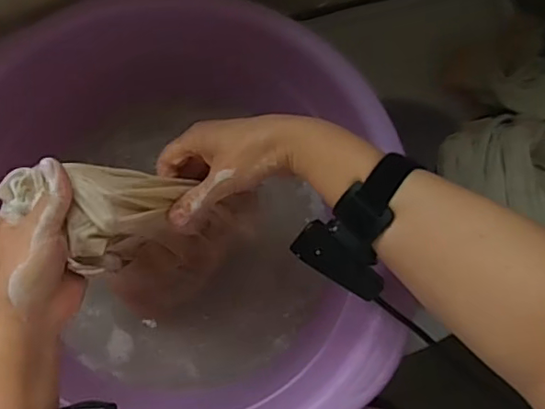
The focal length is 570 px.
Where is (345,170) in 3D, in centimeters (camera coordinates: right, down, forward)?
(4.9, -2.4, 39.5)

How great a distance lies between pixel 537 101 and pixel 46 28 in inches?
20.03

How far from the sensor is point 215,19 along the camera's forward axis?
1.807 ft

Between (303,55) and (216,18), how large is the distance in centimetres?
9.7

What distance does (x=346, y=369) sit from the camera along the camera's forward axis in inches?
18.31

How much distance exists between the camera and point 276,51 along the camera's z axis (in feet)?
1.797

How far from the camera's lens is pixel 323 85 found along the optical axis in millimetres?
532

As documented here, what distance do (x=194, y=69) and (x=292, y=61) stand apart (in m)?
0.110

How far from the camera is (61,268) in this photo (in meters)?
0.375

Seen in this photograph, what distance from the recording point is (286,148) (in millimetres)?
413

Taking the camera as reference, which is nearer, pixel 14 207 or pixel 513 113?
pixel 14 207

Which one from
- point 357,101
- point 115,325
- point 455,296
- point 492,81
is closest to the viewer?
point 455,296

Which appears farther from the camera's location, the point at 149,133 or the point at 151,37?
the point at 149,133

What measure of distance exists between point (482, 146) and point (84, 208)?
1.335 ft

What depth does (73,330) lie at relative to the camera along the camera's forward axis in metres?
0.566

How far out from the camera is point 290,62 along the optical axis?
54.5 cm

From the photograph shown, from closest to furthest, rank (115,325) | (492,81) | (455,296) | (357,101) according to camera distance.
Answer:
(455,296)
(357,101)
(115,325)
(492,81)

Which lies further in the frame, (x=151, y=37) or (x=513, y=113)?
(x=513, y=113)

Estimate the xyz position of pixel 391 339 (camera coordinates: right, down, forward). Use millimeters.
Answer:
(92, 106, 463)

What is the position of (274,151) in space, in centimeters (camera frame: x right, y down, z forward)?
(0.0, -4.0, 41.6)

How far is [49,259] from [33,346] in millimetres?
56

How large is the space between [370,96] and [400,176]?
15.6cm

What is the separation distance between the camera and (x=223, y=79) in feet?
1.924
